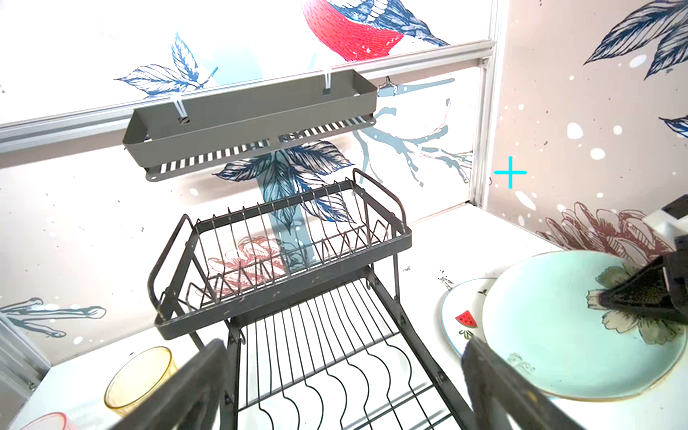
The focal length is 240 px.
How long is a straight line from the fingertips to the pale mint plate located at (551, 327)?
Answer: It's 378 mm.
